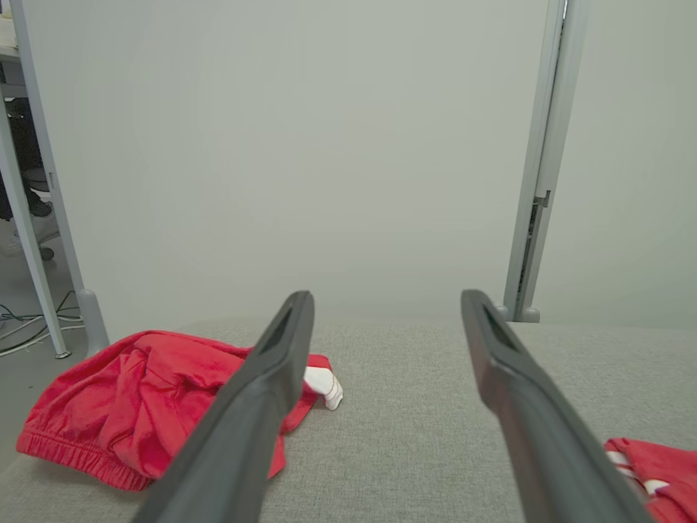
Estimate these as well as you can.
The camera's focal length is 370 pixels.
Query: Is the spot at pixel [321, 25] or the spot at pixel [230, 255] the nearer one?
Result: The spot at pixel [321, 25]
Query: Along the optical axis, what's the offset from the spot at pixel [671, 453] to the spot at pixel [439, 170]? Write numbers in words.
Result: Fifty centimetres
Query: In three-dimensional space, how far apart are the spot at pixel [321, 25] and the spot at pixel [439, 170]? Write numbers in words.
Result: Thirty-three centimetres
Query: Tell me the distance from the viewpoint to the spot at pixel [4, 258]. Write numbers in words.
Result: One hundred ninety-six centimetres
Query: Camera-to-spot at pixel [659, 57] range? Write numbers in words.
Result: Sixty-one centimetres
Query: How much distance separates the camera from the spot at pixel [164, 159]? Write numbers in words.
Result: Seventy-nine centimetres
